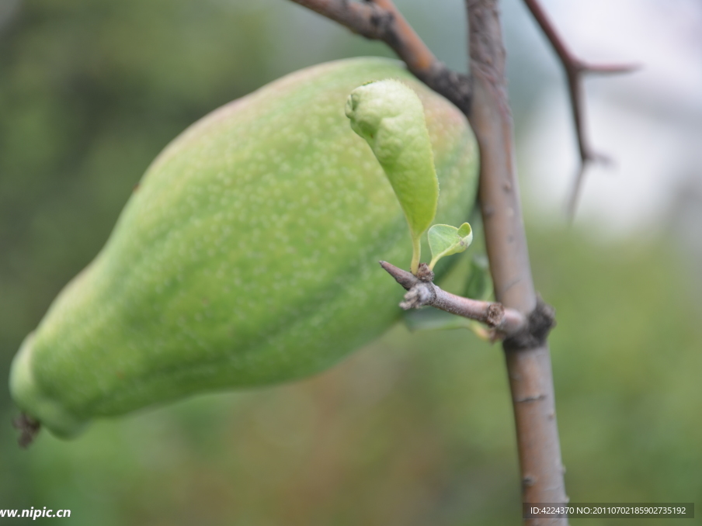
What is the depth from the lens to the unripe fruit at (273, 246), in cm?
31.4
